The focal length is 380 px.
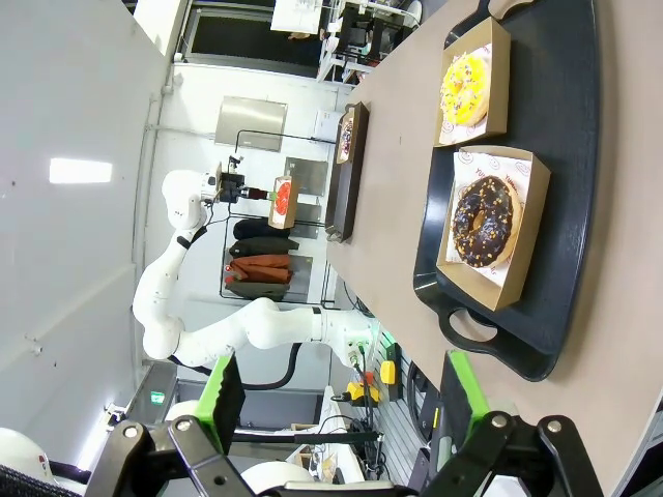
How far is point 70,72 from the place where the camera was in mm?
1867

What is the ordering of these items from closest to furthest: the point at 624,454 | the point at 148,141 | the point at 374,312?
the point at 624,454 < the point at 374,312 < the point at 148,141

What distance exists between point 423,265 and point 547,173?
241mm

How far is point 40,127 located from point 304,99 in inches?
117.52

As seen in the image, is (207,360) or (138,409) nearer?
(207,360)

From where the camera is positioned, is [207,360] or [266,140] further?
[266,140]

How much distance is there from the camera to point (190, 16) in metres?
3.708

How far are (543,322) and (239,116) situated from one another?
167.63 inches

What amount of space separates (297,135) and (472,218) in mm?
4058

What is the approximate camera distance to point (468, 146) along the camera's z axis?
391 millimetres

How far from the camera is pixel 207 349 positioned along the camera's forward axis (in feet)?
3.428

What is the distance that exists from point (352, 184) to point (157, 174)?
368.6 centimetres

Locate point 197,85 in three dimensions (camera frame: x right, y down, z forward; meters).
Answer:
(-1.572, -1.996, 3.860)

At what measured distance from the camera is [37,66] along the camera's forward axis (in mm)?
1482

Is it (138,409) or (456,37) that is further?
(138,409)

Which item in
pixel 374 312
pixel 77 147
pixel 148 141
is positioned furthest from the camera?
pixel 148 141

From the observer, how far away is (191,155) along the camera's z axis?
396.9 centimetres

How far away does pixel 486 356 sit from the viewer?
37.4cm

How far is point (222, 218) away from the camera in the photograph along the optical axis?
13.555ft

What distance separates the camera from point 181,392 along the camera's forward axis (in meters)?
4.324

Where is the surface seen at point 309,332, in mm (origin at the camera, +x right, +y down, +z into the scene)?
(-72, 231, 1129)

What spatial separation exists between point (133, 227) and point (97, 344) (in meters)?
1.317

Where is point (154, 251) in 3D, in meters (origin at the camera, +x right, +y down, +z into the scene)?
(-2.065, -0.072, 4.035)
